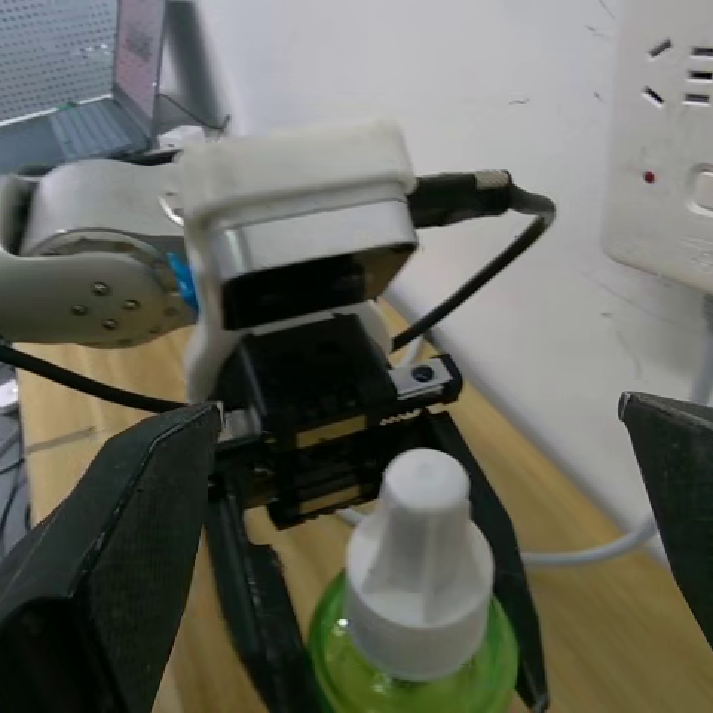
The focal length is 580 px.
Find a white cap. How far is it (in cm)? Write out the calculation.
Location: (419, 568)
Edge pixels: (412, 681), (428, 449)
Apparent span = sqrt((428 - 412)^2 + (681 - 449)^2) = 233 px
Real span ≈ 4.5 cm
Distance = focal length * real span / apparent span = 580 * 4.5 / 233 = 11.2 cm
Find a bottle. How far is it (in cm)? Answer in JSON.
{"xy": [412, 632], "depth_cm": 10.3}
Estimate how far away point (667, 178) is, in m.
0.187
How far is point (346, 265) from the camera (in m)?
0.121
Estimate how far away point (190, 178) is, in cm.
10.9
